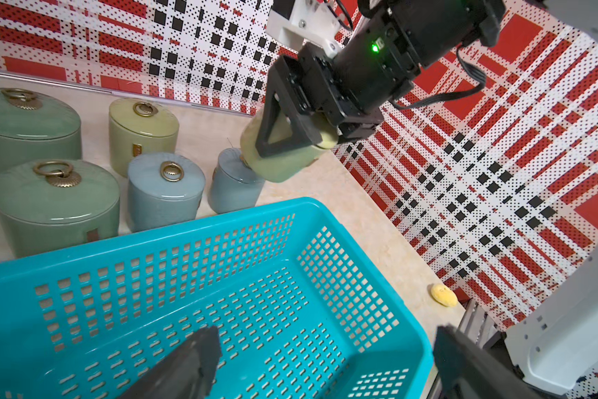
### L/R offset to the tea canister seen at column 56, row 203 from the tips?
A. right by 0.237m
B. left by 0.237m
B

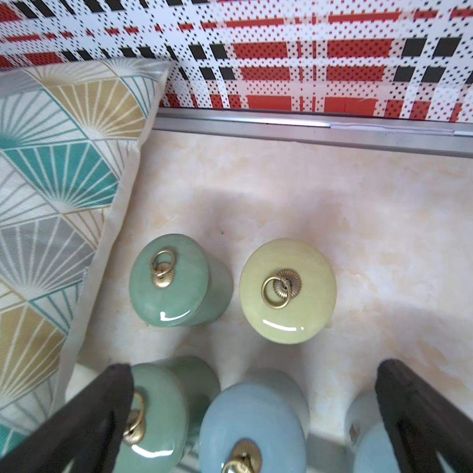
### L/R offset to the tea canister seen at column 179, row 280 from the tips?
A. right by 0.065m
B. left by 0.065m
B

